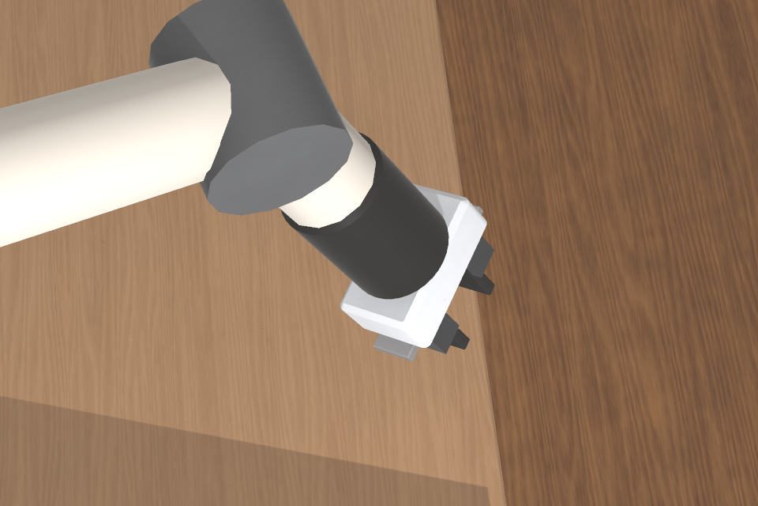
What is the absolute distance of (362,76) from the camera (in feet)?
3.98

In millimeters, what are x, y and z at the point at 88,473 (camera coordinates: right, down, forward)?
(-210, 159, 1082)

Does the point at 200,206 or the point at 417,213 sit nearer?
the point at 417,213

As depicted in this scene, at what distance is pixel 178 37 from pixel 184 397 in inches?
20.60

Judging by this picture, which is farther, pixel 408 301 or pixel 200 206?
pixel 200 206

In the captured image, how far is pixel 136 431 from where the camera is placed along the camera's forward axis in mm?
1094

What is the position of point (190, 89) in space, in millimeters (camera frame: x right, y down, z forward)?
(-75, -65, 598)

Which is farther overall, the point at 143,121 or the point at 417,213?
the point at 417,213

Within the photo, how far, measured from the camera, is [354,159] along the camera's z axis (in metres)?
0.67

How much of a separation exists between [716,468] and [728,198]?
34.7cm

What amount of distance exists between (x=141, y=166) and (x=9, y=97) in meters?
0.67

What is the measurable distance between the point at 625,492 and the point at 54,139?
4.140ft

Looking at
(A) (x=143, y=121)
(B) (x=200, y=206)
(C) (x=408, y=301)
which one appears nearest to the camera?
(A) (x=143, y=121)

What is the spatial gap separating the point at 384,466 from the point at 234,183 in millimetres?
502

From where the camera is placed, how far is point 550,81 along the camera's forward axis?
1929 mm

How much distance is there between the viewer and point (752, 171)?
6.152 ft

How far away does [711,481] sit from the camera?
171.6 centimetres

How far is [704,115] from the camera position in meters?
1.91

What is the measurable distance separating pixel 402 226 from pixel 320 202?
54mm

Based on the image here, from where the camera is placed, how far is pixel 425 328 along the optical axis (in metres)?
0.75

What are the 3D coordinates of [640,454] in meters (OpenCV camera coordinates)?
(0.303, 0.232, 1.730)

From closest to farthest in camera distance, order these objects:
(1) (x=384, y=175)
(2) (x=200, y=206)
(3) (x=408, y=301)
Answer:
(1) (x=384, y=175)
(3) (x=408, y=301)
(2) (x=200, y=206)

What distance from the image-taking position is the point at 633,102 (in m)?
1.92
